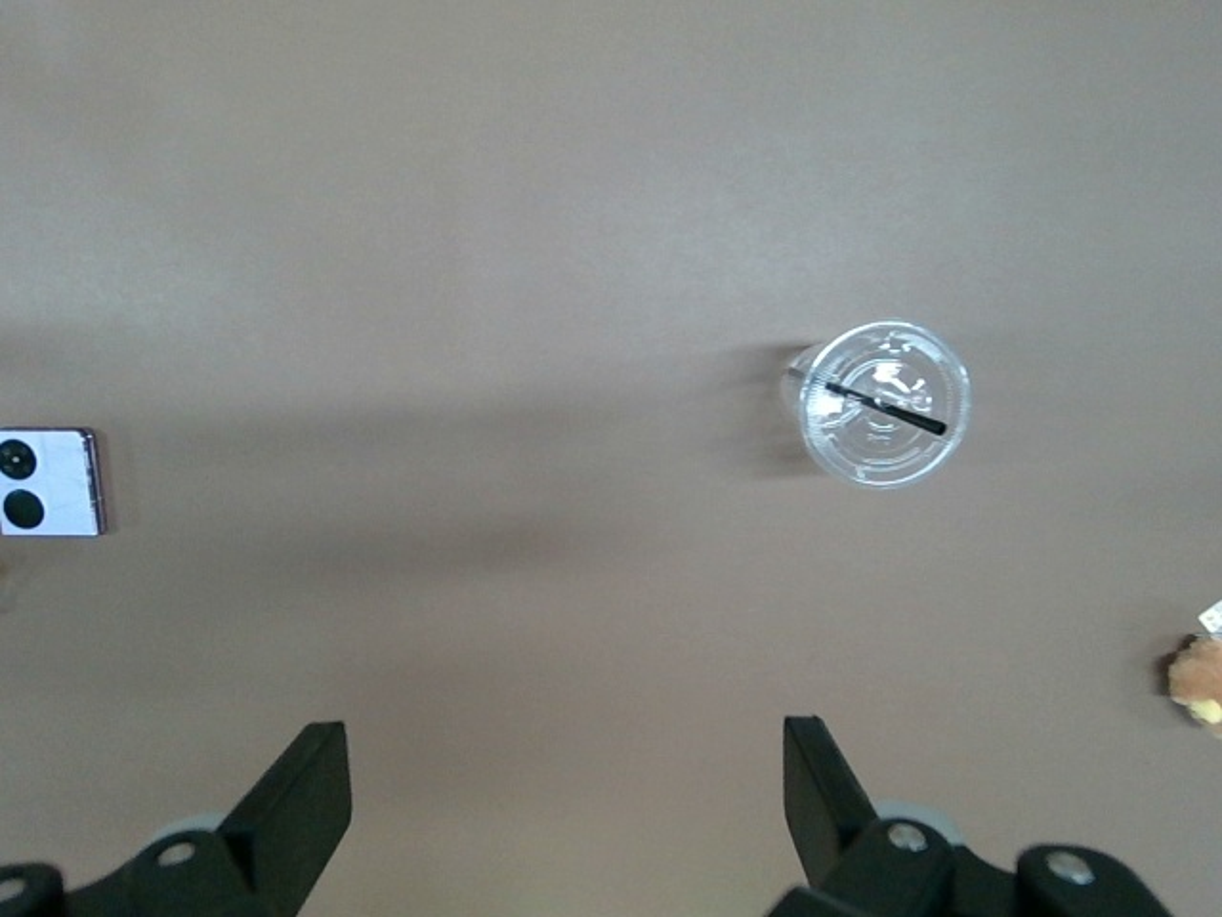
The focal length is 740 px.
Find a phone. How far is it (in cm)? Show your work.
Pixel: (48, 467)
Edges: (53, 428), (53, 535)
Size in pixels = 535 - 428 = 107 px
True size: about 8.5 cm
Distance from the camera = focal length * true size / size in pixels = 740 * 8.5 / 107 = 58.8 cm
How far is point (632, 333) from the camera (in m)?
0.557
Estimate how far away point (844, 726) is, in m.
0.612
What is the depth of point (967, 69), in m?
0.517
